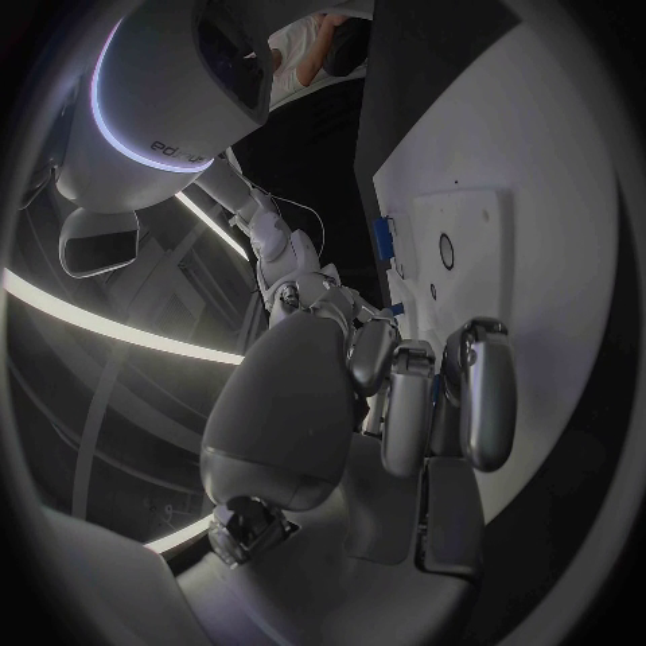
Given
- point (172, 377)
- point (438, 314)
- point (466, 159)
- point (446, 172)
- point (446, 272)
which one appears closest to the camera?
point (466, 159)

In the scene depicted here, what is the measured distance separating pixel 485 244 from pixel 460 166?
40 mm

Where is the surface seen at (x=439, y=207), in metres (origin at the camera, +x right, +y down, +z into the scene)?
(0.073, -0.060, 0.095)

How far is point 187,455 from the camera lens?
1.990m

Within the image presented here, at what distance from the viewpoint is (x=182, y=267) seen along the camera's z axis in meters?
2.409

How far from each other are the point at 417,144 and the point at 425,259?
81 mm

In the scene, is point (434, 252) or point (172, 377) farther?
point (172, 377)

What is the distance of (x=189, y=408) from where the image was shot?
2264 millimetres

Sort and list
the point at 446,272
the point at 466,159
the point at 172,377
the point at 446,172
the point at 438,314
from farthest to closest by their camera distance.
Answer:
the point at 172,377, the point at 438,314, the point at 446,272, the point at 446,172, the point at 466,159

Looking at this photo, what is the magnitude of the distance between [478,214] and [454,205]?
0.022 metres

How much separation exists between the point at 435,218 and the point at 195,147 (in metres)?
0.283

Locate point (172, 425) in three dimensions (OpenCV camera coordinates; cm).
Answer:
(-201.0, 107.5, 177.4)

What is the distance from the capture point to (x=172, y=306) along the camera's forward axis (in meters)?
2.234

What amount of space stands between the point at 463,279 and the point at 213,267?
3.859 metres

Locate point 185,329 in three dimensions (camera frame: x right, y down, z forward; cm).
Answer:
(-227.5, 6.7, 245.1)

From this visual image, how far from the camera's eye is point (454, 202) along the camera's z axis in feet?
0.251

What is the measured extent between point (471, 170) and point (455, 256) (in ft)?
0.140

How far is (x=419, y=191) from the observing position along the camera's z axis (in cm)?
13.3

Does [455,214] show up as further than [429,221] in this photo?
No

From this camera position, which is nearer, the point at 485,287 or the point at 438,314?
the point at 485,287

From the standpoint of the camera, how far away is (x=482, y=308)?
7.4cm

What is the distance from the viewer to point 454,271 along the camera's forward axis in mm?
99

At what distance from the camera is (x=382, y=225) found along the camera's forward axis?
0.854 feet
